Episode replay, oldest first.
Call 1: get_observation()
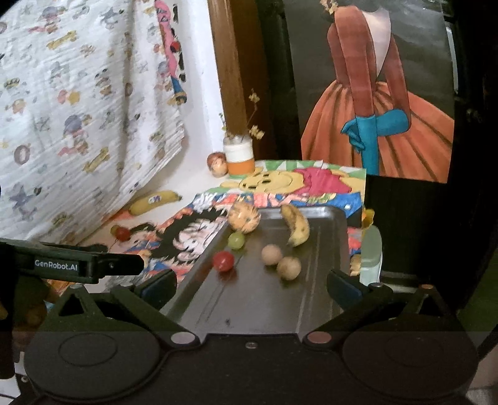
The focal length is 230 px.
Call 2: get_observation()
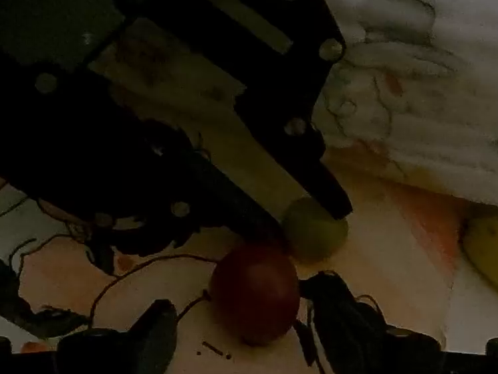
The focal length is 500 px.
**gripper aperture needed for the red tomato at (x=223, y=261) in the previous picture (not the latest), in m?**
0.030 m

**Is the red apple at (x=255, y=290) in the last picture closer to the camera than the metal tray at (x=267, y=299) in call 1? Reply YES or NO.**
YES

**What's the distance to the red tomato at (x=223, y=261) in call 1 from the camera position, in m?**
0.303 m

